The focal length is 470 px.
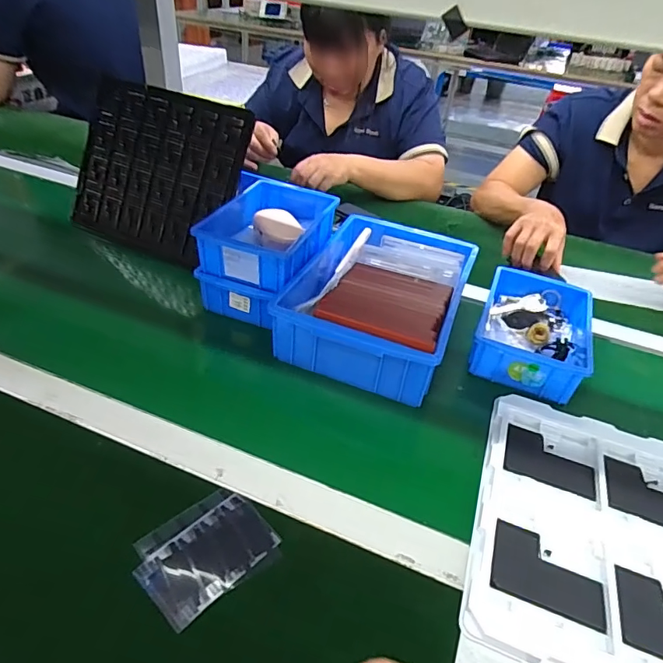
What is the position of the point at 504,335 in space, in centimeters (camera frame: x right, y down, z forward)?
(23.6, 0.6, 64.0)

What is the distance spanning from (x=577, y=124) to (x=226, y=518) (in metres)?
0.96

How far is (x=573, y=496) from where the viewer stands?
46.5 cm

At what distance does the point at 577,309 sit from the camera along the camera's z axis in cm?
67.3

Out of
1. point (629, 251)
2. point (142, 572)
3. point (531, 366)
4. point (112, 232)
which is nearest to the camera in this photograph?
point (142, 572)

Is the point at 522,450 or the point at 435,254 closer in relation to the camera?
the point at 522,450

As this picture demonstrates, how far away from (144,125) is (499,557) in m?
0.77

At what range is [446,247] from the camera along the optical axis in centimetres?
70.7

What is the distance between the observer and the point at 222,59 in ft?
6.55

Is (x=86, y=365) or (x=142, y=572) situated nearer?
(x=142, y=572)

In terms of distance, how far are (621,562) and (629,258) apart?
717mm

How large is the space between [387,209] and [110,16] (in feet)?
2.52

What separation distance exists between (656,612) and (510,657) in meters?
0.14

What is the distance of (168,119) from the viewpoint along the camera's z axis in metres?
0.73

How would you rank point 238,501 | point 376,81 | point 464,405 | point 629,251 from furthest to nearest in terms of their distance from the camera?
point 376,81, point 629,251, point 464,405, point 238,501

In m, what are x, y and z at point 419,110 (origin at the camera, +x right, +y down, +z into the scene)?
(0.193, -0.489, 1.037)

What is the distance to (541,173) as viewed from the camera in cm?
98.6

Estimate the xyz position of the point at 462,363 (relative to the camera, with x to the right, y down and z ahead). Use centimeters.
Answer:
(17.7, 4.3, 63.5)

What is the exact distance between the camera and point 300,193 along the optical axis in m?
0.74

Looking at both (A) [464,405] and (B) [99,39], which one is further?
(B) [99,39]

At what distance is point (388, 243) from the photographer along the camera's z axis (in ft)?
2.31

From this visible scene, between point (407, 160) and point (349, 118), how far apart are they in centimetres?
17.6

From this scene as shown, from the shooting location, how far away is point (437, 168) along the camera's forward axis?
1.03 metres
